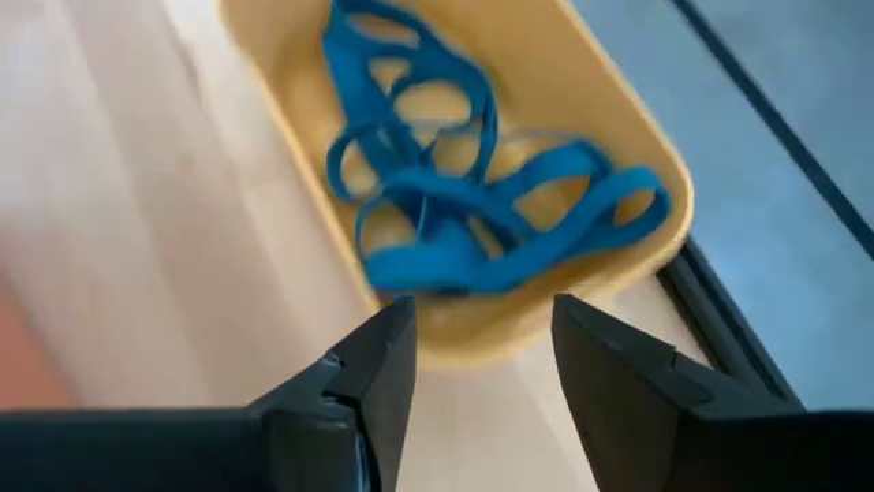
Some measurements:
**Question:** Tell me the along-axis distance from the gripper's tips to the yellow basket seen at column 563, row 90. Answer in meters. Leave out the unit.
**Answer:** 0.140

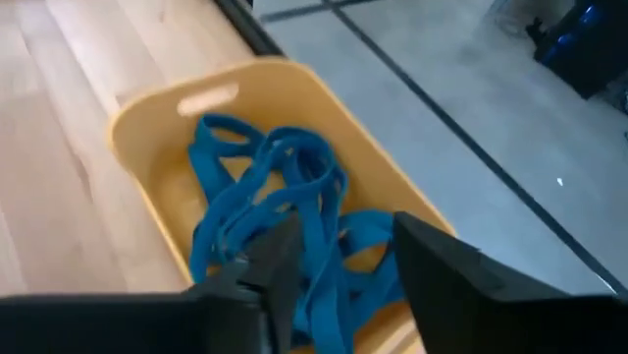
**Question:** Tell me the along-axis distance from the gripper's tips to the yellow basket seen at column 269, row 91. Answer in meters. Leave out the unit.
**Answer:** 0.160

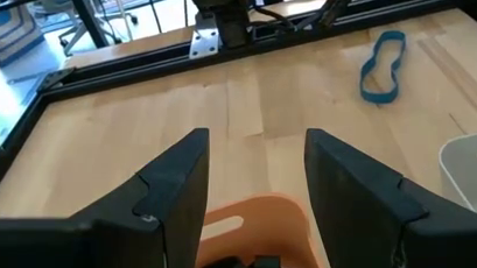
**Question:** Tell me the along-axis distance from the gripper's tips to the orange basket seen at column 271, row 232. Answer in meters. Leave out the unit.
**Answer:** 0.146

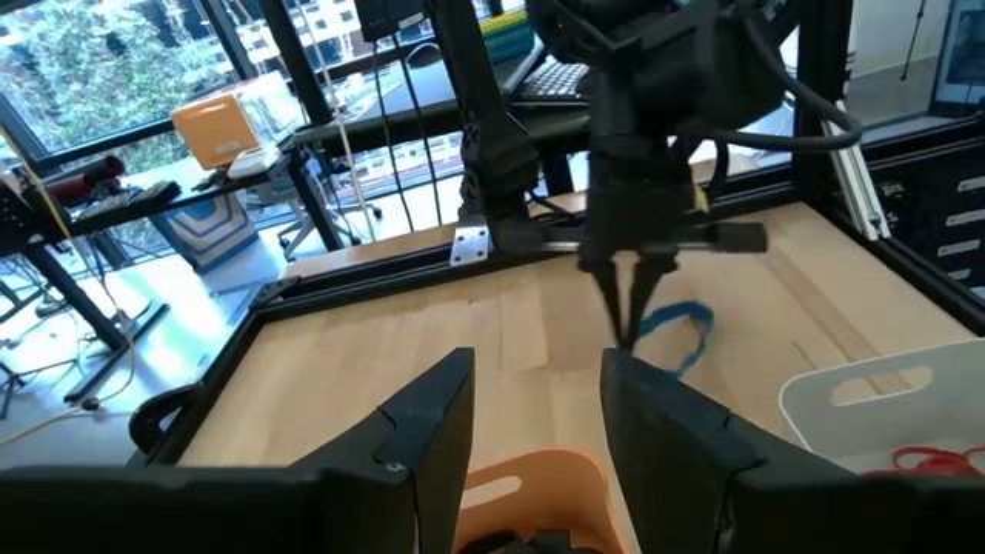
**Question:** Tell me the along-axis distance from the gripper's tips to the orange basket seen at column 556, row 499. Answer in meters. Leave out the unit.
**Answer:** 0.143

